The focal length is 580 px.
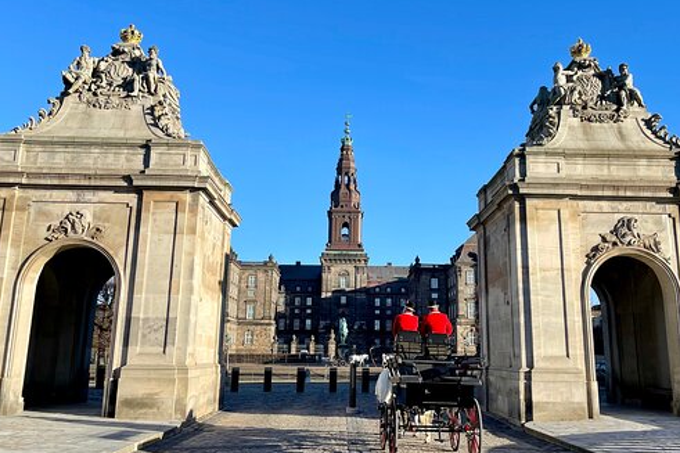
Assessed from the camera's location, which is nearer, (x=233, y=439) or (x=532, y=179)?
(x=233, y=439)

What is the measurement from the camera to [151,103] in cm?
1672

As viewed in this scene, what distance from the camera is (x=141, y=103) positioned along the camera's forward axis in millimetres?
16770

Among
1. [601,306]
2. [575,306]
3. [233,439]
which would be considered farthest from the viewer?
[601,306]

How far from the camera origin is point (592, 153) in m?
15.8

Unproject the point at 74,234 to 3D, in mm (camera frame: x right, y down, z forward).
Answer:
(-6933, 224, 15559)

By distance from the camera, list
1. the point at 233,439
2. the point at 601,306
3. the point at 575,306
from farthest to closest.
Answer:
the point at 601,306 > the point at 575,306 > the point at 233,439

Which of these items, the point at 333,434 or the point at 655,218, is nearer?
the point at 333,434

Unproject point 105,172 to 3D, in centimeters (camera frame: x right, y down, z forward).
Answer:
(-617, -142, 1571)

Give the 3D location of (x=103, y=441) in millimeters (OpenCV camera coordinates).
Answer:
(-4275, 3895, 10699)

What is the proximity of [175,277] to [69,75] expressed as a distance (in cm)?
691

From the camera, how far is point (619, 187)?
15.4 m

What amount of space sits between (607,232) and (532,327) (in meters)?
3.50

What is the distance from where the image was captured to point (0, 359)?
49.1 ft

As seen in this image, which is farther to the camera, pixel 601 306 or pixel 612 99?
pixel 601 306

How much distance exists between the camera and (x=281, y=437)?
40.0 feet

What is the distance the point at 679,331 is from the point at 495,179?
6.66 m

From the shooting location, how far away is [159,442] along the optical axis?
1156cm

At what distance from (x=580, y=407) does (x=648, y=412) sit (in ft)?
11.8

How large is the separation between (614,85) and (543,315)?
7.53m

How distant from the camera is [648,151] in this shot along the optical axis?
52.2 ft

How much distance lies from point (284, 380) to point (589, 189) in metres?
25.6

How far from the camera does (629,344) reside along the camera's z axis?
18.4 metres
